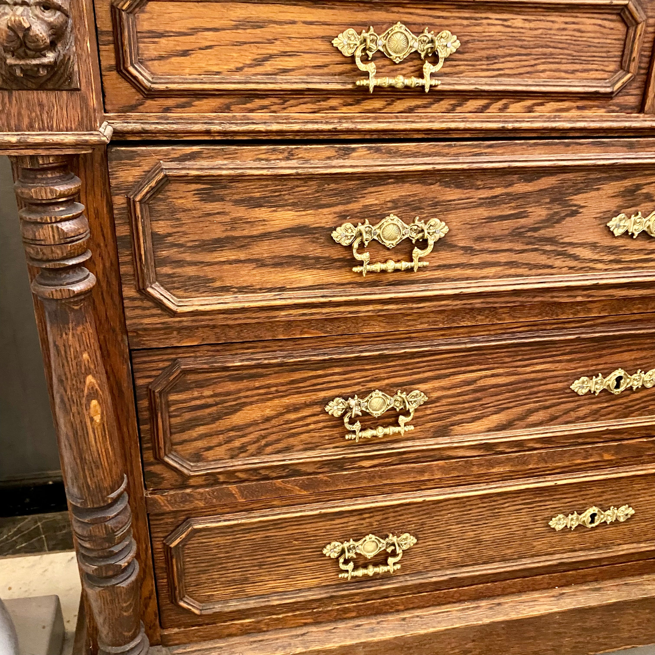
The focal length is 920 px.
<question>Can you tell how far the gilded hardware @ (x=396, y=52) is from the camera?</question>
<answer>103.9 cm</answer>
<question>What is the real-world size of the gilded hardware @ (x=396, y=52) at its longest?</question>
<answer>13.5 cm</answer>
